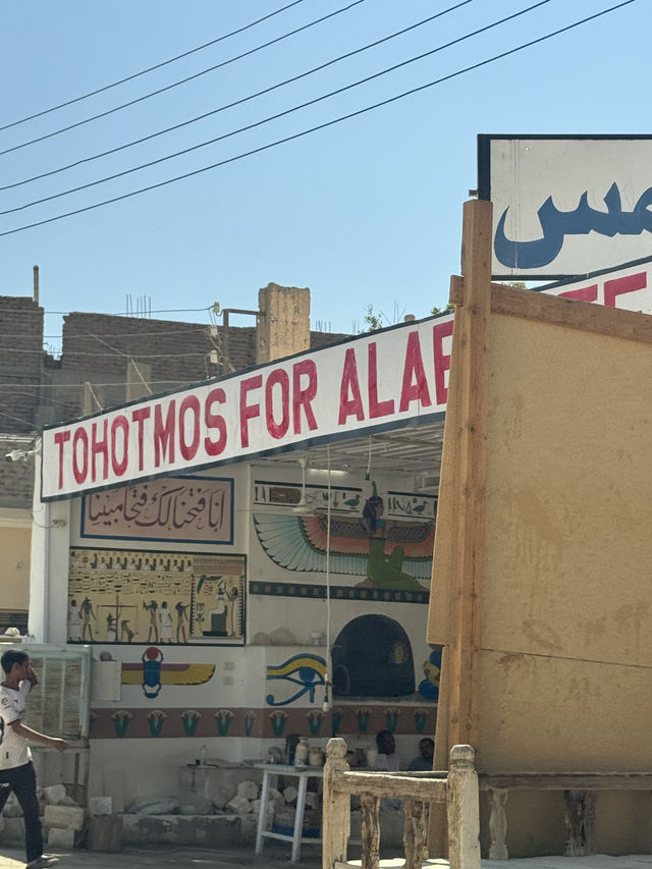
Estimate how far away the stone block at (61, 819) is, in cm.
1194.5
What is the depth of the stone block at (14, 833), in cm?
1164.8
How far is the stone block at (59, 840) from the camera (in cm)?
1178.9
